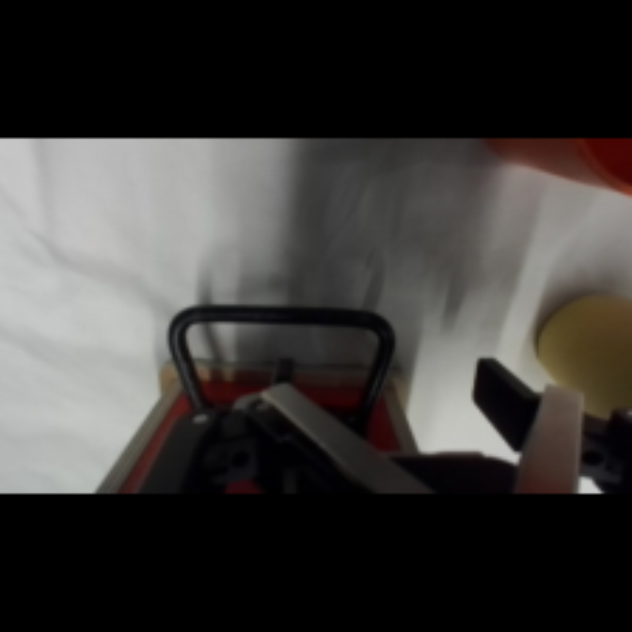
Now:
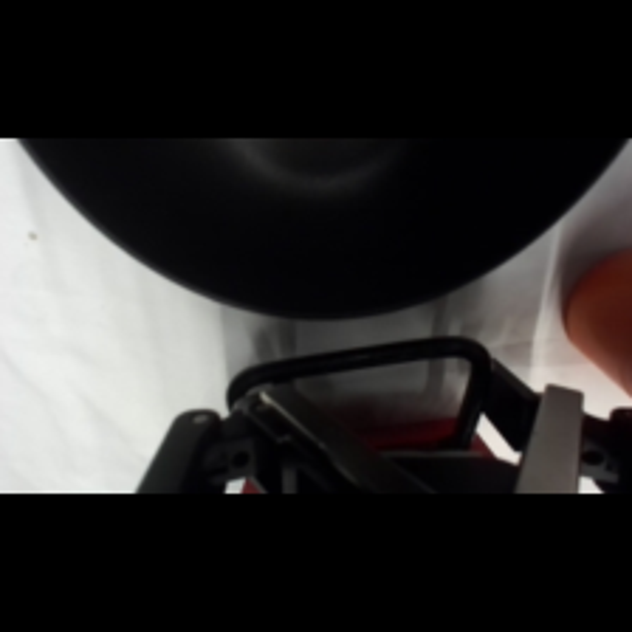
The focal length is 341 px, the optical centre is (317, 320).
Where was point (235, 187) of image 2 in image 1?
out of view
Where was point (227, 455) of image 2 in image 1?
on the gripper
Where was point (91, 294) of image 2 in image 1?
out of view
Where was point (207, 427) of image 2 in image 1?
on the gripper
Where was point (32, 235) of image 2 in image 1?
out of view
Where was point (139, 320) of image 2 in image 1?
out of view
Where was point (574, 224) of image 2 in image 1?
out of view
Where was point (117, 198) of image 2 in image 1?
out of view
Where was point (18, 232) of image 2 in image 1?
out of view
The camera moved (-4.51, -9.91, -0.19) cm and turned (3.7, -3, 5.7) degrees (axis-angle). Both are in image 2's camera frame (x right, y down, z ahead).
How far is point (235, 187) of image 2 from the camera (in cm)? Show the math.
In image 1: out of view, so can't triangulate
Depth by eye ~ 14.1 cm
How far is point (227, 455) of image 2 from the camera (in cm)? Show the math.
In image 1: it moves with the camera, so can't triangulate
Depth by eye ~ 10.2 cm
